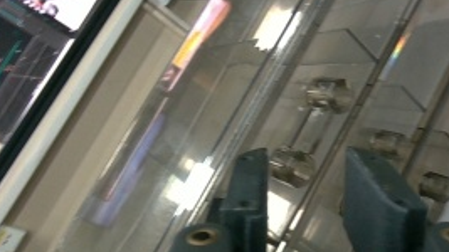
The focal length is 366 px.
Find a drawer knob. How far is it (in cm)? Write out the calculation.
Location: (291, 166)
Edge pixels: (269, 160), (311, 173)
Size in pixels = sqrt((311 - 269)^2 + (173 - 160)^2) = 44 px
Physical size: about 1.1 cm
Depth = focal length * physical size / size in pixels = 366 * 1.1 / 44 = 9.2 cm
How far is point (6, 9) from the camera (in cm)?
137.8
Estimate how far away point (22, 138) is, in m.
1.01
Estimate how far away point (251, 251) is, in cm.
7.2
